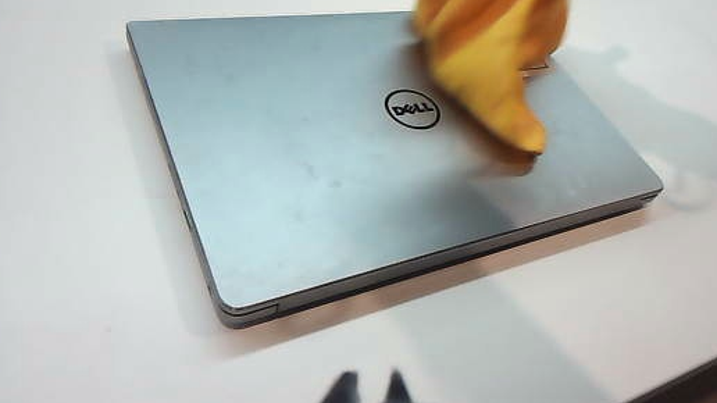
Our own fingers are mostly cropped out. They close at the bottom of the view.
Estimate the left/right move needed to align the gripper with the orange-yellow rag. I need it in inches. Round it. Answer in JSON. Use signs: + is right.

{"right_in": 2}

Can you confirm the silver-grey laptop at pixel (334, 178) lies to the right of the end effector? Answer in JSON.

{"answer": false}

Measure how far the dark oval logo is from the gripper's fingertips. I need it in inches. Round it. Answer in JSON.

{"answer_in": 14}

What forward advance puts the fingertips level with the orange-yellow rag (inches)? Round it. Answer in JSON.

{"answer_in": 15}

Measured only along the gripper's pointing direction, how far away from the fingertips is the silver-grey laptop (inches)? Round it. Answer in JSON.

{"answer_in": 10}

